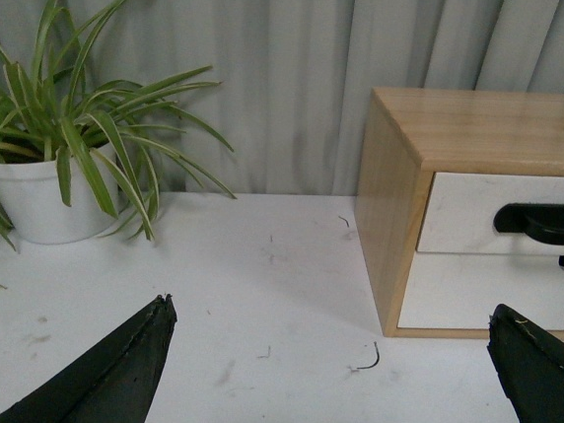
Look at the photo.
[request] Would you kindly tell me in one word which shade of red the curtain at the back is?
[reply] Grey
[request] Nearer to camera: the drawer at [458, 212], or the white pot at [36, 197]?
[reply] the drawer
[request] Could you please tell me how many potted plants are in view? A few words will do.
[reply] One potted plant.
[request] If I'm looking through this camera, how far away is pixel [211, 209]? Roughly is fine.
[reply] 66 cm
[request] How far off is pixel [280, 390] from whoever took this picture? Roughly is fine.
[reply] 36 cm
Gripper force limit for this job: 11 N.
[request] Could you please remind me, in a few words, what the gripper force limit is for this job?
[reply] 11 N.
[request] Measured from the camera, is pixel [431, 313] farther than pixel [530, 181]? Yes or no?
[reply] yes
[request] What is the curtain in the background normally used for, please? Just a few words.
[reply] Covering a window.
